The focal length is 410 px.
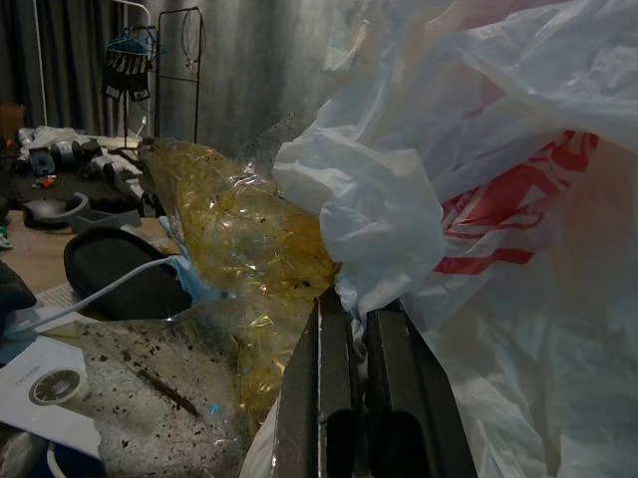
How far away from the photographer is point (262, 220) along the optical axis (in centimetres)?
12.1

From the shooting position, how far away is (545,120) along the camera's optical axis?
0.086 metres

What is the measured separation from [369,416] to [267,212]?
2.69 inches

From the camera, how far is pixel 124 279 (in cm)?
26.8

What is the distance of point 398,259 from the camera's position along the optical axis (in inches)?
3.38

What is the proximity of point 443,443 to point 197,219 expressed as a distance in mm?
92

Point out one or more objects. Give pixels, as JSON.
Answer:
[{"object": "crinkled yellowish clear wrapper", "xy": [239, 239]}]

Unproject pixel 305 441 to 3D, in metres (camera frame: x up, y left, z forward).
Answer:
(-0.031, 0.002, 0.062)

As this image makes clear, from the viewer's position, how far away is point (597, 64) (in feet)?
0.269

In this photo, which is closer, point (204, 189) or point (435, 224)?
point (435, 224)

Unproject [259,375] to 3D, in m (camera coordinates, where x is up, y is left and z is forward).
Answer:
(-0.040, 0.017, 0.118)

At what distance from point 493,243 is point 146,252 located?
35.2 centimetres

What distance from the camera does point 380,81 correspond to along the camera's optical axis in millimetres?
100

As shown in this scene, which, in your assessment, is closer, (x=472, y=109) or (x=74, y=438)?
(x=472, y=109)

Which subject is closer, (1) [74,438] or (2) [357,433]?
(2) [357,433]

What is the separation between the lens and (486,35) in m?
0.087

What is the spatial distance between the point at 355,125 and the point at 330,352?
5.7 cm

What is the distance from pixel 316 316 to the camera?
3.27 inches
